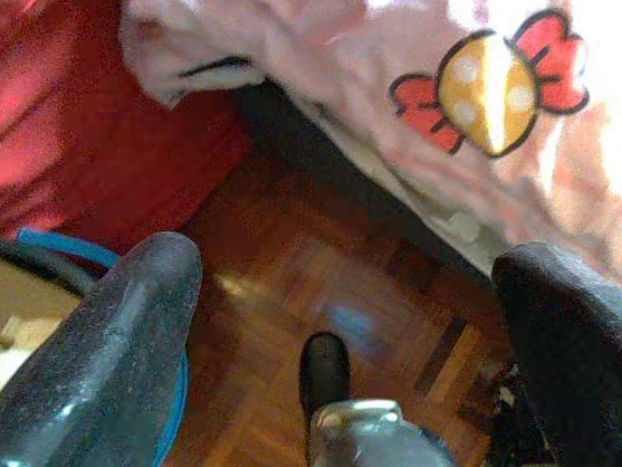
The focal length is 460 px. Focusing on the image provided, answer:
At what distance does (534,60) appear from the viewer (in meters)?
0.251

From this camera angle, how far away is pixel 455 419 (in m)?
0.657

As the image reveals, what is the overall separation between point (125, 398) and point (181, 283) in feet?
0.082

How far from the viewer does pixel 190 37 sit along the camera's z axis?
1.066 ft

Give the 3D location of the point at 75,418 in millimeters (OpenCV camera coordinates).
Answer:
(-29, 23, 55)

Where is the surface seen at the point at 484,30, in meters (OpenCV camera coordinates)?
(0.098, -0.115, 0.250)

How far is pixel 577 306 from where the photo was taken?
0.071 meters

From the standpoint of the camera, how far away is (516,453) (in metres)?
0.612

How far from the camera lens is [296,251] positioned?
68.8cm

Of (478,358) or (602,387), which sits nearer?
(602,387)

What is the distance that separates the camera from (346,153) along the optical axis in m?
0.403

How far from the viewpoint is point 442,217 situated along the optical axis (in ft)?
1.423

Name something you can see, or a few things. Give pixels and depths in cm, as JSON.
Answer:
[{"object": "blue-rimmed container", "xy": [58, 249], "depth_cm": 41.0}, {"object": "wooden floor", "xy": [325, 293], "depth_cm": 68.1}]

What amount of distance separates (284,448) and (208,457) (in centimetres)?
11.0

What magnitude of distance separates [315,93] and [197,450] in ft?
1.808

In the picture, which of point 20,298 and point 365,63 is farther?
point 20,298

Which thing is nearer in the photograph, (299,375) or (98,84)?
(98,84)

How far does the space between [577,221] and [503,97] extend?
0.095 m
